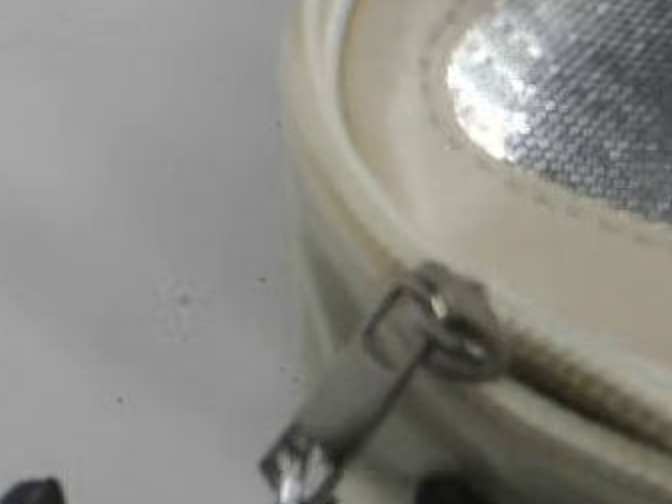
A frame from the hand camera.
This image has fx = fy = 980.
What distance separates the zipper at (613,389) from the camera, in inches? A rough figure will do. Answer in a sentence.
The z-distance from the camera to the zipper at (613,389) is 3in.

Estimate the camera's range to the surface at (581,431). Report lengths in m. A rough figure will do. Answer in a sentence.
In camera coordinates, the surface at (581,431) has a depth of 0.09m.

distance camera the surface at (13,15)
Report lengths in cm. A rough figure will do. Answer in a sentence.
In camera coordinates, the surface at (13,15) has a depth of 31cm.

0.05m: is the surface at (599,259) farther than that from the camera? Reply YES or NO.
YES

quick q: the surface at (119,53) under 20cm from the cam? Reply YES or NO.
NO

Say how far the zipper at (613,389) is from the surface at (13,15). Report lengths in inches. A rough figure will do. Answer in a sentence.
The distance from the zipper at (613,389) to the surface at (13,15) is 11in.

